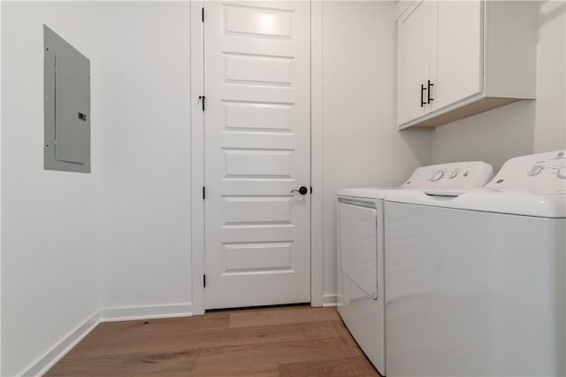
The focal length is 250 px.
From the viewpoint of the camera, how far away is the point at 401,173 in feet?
6.68

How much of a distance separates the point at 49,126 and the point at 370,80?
2.14 m

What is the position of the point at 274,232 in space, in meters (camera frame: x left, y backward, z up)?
(0.07, -1.91, -0.34)

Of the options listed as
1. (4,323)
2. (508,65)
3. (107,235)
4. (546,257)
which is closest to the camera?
(546,257)

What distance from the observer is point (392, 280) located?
1.12 m

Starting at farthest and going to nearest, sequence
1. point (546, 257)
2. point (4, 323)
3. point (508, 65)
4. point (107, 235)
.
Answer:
point (107, 235), point (508, 65), point (4, 323), point (546, 257)

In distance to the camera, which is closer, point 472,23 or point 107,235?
point 472,23

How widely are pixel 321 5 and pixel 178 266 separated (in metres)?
2.25

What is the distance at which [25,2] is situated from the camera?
1.16 metres

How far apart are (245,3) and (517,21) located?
1668 millimetres

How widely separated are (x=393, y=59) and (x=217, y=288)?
2.29 m

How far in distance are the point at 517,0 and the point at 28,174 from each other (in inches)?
100

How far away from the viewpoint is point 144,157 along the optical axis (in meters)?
1.76

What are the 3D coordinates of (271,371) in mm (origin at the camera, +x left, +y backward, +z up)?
(56, -1252, -931)

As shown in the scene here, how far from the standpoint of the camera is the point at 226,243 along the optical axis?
1.86 meters

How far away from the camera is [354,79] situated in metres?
1.98

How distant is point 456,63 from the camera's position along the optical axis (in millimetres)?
1376

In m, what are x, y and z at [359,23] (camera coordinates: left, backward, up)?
(-0.61, -1.96, 1.32)

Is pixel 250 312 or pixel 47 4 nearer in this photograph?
pixel 47 4

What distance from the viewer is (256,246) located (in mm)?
1888

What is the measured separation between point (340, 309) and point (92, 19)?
2.63 metres

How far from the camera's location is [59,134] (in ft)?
4.50

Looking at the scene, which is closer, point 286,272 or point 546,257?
point 546,257
